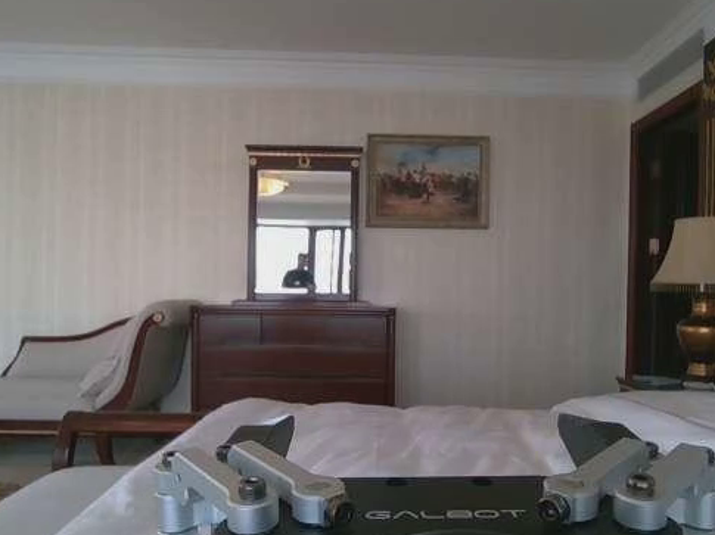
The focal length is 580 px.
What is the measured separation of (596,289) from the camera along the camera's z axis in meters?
3.605

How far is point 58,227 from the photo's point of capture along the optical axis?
11.960ft

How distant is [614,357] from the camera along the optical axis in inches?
141.02

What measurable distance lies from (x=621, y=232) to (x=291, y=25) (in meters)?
2.339

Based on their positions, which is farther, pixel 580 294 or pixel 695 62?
pixel 580 294

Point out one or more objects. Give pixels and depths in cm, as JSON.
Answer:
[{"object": "bed", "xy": [409, 435], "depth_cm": 138.7}]

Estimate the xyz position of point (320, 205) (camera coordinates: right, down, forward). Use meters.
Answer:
(-0.221, -0.376, 3.619)

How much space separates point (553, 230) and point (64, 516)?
10.129 ft

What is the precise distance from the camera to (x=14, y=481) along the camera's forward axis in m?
2.728

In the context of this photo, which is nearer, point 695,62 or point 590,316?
point 695,62

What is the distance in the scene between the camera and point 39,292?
11.903ft

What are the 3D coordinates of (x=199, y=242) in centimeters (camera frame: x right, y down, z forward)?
(-95.9, -15.0, 364.0)

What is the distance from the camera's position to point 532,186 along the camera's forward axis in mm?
3640

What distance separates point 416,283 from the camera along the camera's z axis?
11.892 ft

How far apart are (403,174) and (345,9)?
1.009m

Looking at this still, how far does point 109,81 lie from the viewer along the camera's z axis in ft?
12.078

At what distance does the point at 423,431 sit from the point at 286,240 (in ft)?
7.691

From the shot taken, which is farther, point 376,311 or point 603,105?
point 603,105
